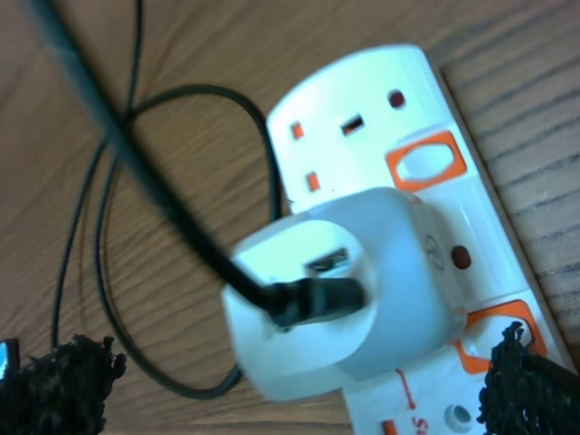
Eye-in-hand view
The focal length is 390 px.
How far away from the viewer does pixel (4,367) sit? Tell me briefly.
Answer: The depth of pixel (4,367) is 14.4 inches.
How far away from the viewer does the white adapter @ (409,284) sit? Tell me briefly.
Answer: The depth of the white adapter @ (409,284) is 3.5 inches.
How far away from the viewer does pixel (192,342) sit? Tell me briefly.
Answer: The depth of pixel (192,342) is 8.7 inches.
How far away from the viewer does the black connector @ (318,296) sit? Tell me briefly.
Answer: The depth of the black connector @ (318,296) is 3.1 inches.
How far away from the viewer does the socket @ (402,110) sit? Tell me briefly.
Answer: The depth of the socket @ (402,110) is 5.0 inches.
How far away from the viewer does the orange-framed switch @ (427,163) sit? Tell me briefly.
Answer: The depth of the orange-framed switch @ (427,163) is 4.8 inches.
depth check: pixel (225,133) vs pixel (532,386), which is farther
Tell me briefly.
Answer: For pixel (225,133) versus pixel (532,386), the deeper object is pixel (225,133).
